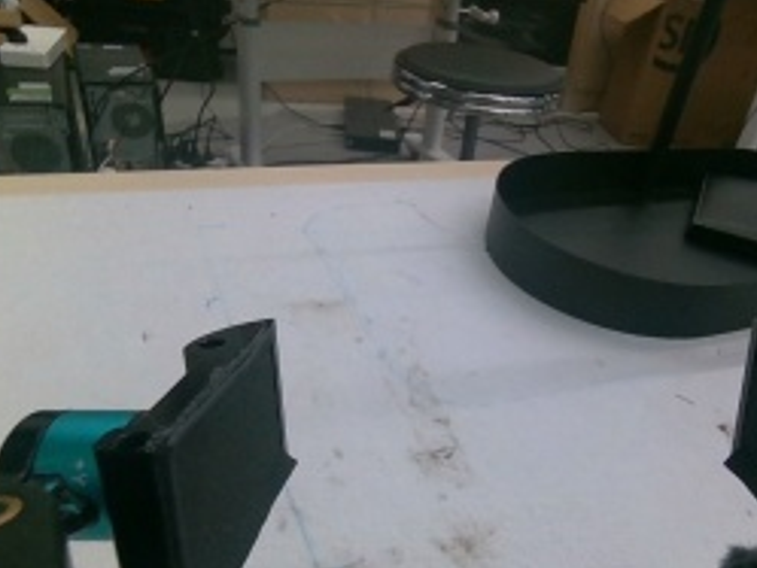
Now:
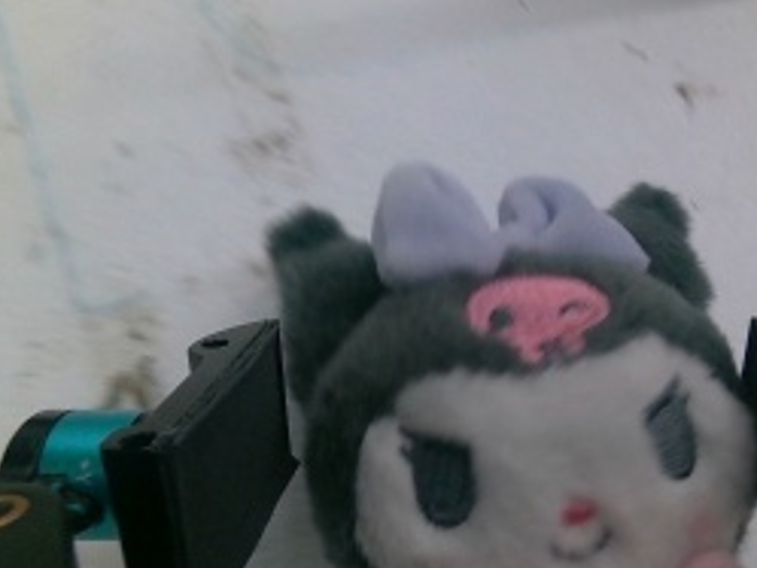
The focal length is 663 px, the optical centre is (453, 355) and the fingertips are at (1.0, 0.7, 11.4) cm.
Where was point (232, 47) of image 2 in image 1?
[405, 385]
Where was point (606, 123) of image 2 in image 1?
[673, 449]
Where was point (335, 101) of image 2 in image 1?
[481, 426]
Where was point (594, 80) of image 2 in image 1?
[659, 418]
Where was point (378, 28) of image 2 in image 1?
[504, 375]
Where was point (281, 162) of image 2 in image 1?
[448, 468]
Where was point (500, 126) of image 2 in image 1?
[598, 447]
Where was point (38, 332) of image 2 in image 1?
out of view
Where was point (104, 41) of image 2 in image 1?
[317, 375]
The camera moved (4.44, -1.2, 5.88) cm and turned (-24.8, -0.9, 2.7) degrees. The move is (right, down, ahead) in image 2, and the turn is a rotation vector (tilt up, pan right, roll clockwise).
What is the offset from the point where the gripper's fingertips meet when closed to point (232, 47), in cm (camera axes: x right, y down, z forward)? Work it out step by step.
In image 1: (405, 385)
Lens distortion: small
Without the rotation = (405, 385) rotated by (24.8, 0.9, -2.7) degrees = (407, 87)
Shift in x = 407 - 232 = 175 px
Pixels from centre = 407 - 453 = -46 px
Depth = (focal length * move right - pixels from centre * move ahead) / shift = (663 * 4.44 - (-46) * 5.88) / 175 = (2943.72 - (-270.48)) / 175 = 3214.2 / 175 = 18.4 cm
Right of the camera = (x - centre x) * depth / focal length = (232 - 453) * 18.4 / 663 = -6.1 cm
Down from the camera = (y - centre y) * depth / focal length = (47 - 355) * 18.4 / 663 = -8.5 cm
Offset = (right, down, depth) - fingertips = (-6.1, -8.5, 18.4) - (1.0, 0.7, 11.4) = (-7.1, -9.2, 7.0) cm
Would closing now pinch that exact spot? no
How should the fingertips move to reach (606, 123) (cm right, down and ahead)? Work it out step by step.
In image 1: (673, 449)
Lens distortion: small
Without the rotation = (673, 449) rotated by (24.8, 0.9, -2.7) degrees = (691, 144)
Shift in x = 691 - 606 = 85 px
Pixels from centre = 691 - 453 = 238 px
Depth = (focal length * move right - pixels from centre * move ahead) / shift = (663 * 4.44 - 238 * 5.88) / 85 = (2943.72 - 1399.44) / 85 = 1544.28 / 85 = 18.2 cm
Right of the camera = (x - centre x) * depth / focal length = (606 - 453) * 18.2 / 663 = 4.2 cm
Down from the camera = (y - centre y) * depth / focal length = (123 - 355) * 18.2 / 663 = -6.4 cm
Offset = (right, down, depth) - fingertips = (4.2, -6.4, 18.2) - (1.0, 0.7, 11.4) = (3.2, -7.1, 6.8) cm
Would closing now pinch that exact spot? no
